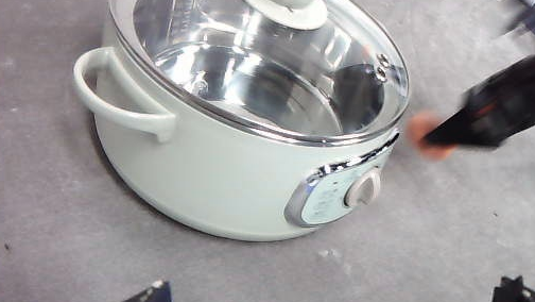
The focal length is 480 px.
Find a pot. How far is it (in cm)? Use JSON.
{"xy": [242, 123], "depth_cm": 30.2}
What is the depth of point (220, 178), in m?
0.333
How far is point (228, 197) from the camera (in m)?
0.346
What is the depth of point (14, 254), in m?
0.337
